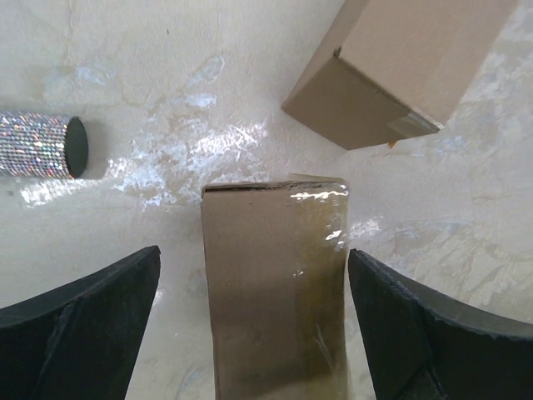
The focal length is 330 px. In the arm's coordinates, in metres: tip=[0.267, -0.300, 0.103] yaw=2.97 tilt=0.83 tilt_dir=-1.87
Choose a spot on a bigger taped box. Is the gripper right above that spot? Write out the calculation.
Bigger taped box: pixel (393, 67)
Spot straight below the gripper: (253, 256)
Error right in the image: about 0.059 m
Error up in the image: about 0.084 m
Image right, in the arm's axes = (cos(yaw), sin(yaw)) = (cos(2.97), sin(2.97)) = (-0.985, 0.171)
Image up, in the arm's axes = (-sin(yaw), cos(yaw)) = (-0.171, -0.985)
Move = error right * image right + error up * image up = 0.059 * (-0.985, 0.171) + 0.084 * (-0.171, -0.985) = (-0.072, -0.073) m
Goal = tip + move = (0.267, -0.300) + (-0.072, -0.073) = (0.195, -0.373) m
Distance to move = sqrt((-0.072)^2 + (-0.073)^2) = 0.103 m
Lined up (within 0.02 m)? 0.103 >= 0.02, so no
